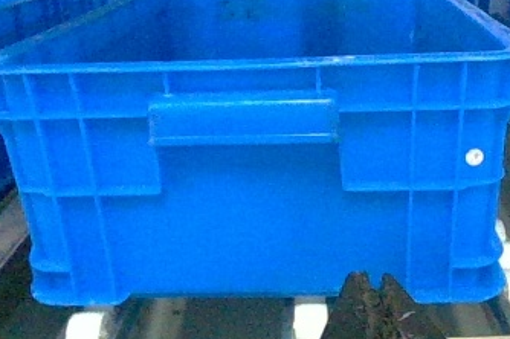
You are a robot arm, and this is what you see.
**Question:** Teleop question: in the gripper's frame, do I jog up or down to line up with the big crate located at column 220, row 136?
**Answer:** down

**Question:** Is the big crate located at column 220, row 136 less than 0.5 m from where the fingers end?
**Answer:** yep

